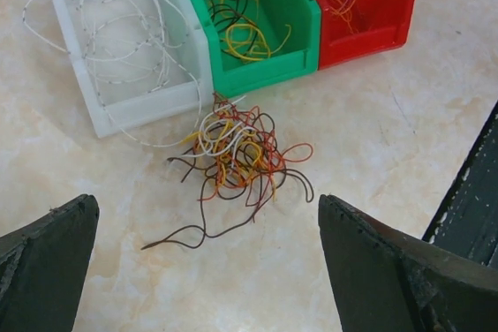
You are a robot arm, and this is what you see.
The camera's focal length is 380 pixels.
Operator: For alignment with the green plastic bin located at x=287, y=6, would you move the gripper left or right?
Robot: right
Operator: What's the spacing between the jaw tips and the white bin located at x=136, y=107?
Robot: 229 millimeters
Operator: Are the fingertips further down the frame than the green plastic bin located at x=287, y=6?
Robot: yep
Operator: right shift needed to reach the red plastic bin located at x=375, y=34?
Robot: yep
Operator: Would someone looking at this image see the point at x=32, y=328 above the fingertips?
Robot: nope
